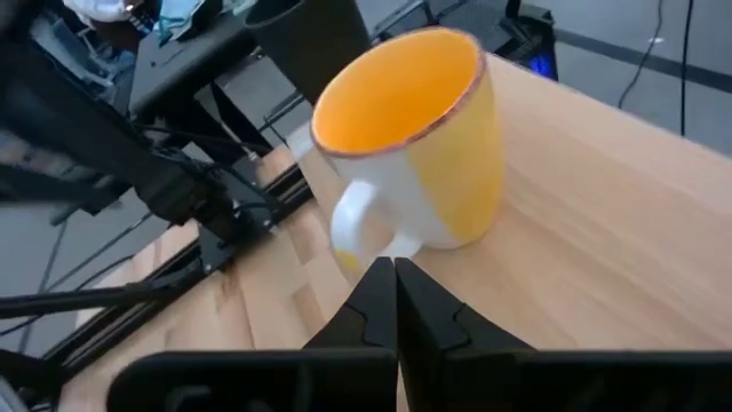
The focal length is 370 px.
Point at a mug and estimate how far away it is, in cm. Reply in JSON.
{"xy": [384, 118], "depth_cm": 20.7}
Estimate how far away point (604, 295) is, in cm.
18.1
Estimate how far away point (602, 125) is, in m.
0.23
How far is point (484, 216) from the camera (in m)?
0.21
